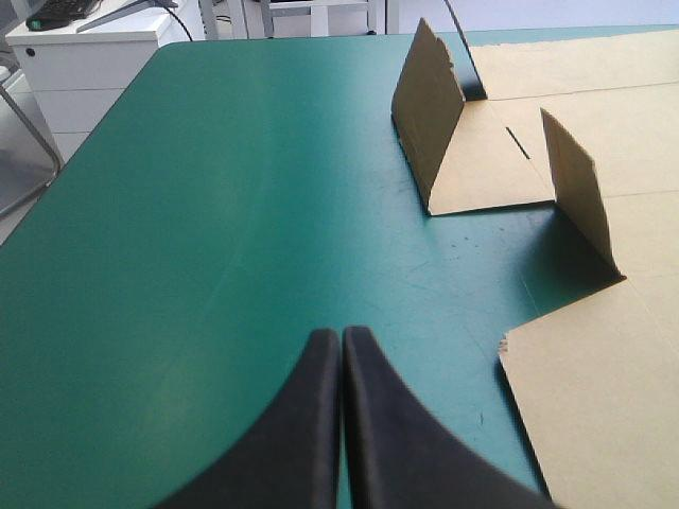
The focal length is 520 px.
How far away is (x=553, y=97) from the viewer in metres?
0.560

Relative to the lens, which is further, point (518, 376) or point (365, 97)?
point (365, 97)

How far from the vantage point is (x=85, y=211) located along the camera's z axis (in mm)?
441

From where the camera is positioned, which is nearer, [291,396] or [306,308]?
[291,396]

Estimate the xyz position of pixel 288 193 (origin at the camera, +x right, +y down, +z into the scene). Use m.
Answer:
(-0.040, -0.030, 0.449)

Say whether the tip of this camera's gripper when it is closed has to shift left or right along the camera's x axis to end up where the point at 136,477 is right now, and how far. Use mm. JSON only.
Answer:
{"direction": "left", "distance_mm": 104}

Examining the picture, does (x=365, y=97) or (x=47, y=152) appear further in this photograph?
(x=47, y=152)

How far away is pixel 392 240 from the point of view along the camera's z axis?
400mm

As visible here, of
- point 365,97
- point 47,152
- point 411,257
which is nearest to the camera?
point 411,257

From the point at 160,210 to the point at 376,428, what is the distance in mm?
394

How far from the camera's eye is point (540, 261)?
1.237 ft

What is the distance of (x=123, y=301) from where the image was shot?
1.191 ft

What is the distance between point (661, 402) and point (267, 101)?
1.470 ft

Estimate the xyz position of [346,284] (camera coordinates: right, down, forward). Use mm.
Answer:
(8, 40, 367)

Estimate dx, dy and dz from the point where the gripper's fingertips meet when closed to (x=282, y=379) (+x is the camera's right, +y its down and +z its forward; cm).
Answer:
(-3.3, 5.8, 19.2)

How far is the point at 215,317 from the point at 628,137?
0.410 metres

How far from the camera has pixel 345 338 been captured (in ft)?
0.363

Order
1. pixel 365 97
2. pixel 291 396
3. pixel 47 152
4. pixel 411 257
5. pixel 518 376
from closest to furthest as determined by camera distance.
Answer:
1. pixel 291 396
2. pixel 518 376
3. pixel 411 257
4. pixel 365 97
5. pixel 47 152

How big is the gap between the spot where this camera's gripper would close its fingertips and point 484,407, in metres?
0.204

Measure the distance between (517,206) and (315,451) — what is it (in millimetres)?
388

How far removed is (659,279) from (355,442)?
1.152 feet

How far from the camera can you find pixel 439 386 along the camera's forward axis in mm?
304

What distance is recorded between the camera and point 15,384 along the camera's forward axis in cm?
31.7

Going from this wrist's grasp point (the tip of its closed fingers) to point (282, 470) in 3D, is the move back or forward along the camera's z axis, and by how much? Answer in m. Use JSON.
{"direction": "back", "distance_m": 0.054}

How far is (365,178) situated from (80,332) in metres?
0.252

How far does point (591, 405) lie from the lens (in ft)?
0.960

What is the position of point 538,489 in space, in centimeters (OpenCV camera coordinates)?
(10.0, 12.8, 26.0)
